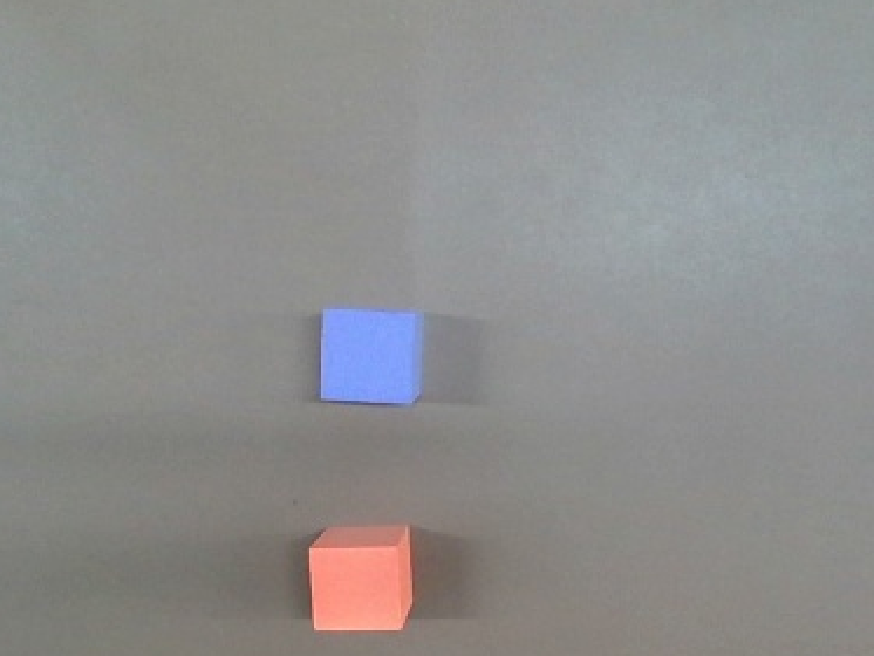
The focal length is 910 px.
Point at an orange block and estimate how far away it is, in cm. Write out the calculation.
Position in the image: (362, 563)
Edge pixels: (310, 577), (411, 577)
Size in the image = 411 − 310 = 101 px
Real size ≈ 7.0 cm
Distance from the camera = focal length × real size ÷ size in the image = 910 × 7.0 ÷ 101 = 63.1 cm
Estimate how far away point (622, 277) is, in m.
0.637
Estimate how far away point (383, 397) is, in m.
0.600
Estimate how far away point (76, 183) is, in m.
0.637
